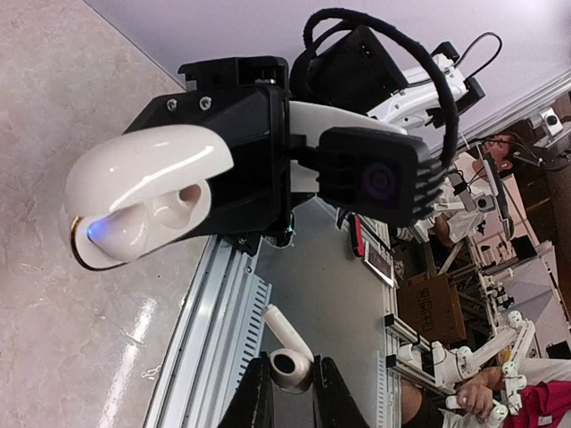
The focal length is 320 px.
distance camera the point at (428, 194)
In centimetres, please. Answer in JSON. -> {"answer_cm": 11.4}
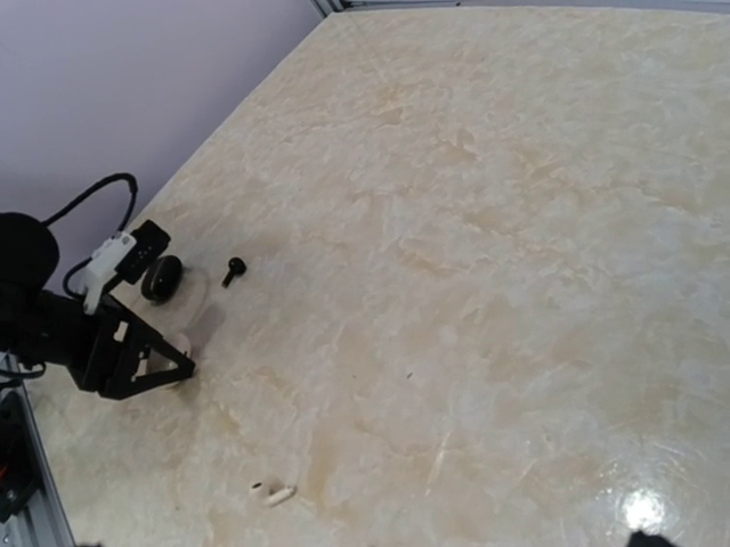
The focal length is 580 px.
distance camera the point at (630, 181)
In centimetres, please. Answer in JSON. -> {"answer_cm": 38.2}
